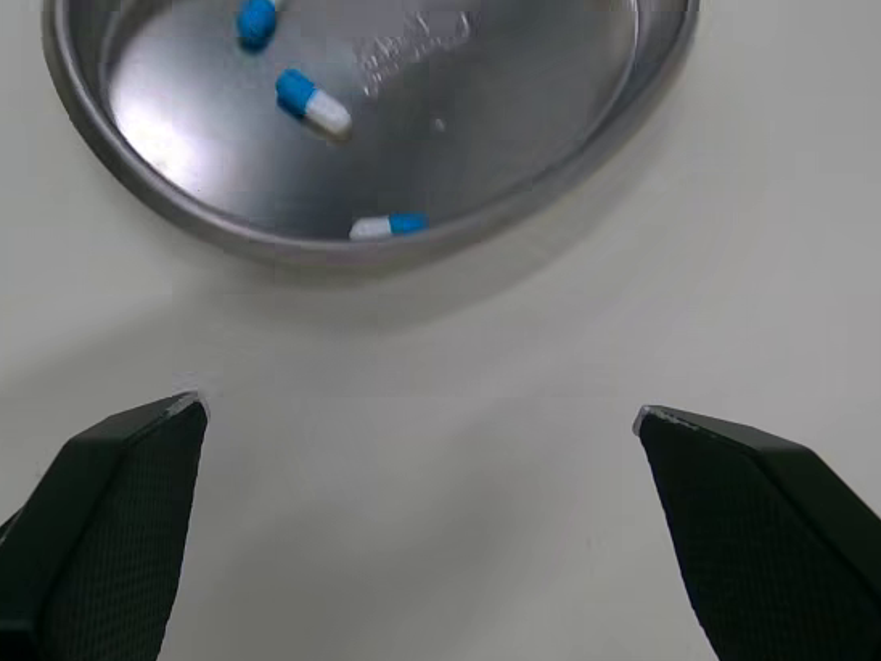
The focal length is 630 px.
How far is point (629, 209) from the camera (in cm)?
17.5
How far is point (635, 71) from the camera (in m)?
0.175
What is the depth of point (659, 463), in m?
0.097
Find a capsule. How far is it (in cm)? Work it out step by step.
Location: (301, 98)
Edges: (279, 80), (348, 132)
Size in the image = √((348 − 279)² + (132 − 80)²) = 86 px
Real size ≈ 2.2 cm
Distance from the camera = focal length × real size / size in the image = 630 × 2.2 / 86 = 16.1 cm
